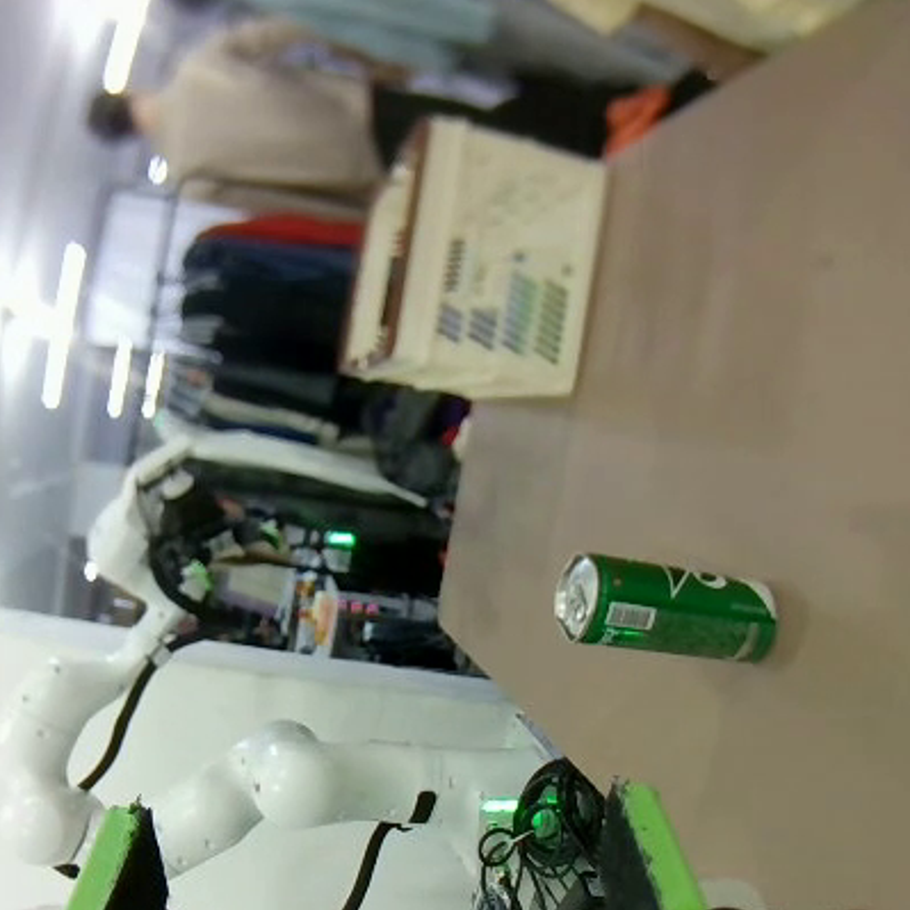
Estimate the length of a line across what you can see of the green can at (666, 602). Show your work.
True size: about 4.8 cm
Opposite edges: (659, 650), (672, 566)
Size in pixels = sqrt((672 - 659)^2 + (650 - 566)^2) = 85 px
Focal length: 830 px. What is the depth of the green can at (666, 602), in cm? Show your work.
Distance from the camera = focal length * true size / size in pixels = 830 * 4.8 / 85 = 46.9 cm
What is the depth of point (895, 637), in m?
0.353
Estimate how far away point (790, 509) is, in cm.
45.5
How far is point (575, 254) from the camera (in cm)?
79.7
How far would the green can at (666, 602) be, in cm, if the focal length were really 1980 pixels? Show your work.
Distance from the camera = focal length * true size / size in pixels = 1980 * 4.8 / 85 = 111.8 cm
